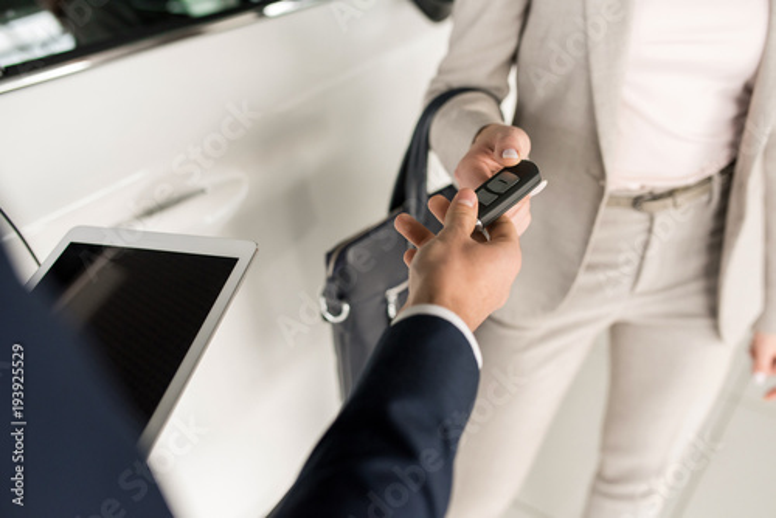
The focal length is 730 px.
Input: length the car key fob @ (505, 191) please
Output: 8 cm
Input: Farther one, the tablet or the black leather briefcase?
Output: the black leather briefcase
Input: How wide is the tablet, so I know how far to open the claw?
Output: 16 cm
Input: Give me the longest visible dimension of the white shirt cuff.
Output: 7 cm
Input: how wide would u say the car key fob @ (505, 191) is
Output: 4 cm
